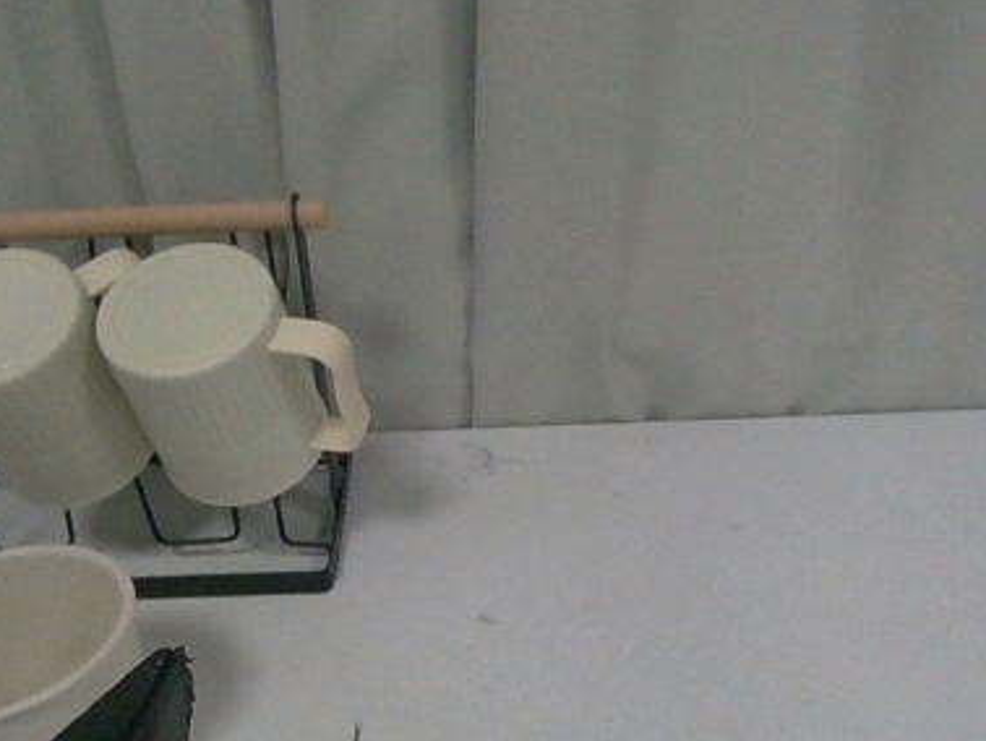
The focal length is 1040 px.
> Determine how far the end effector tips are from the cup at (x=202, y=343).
roughly 0.340 m
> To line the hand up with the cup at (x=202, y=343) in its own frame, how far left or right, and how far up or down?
0.123 m left, 0.110 m down
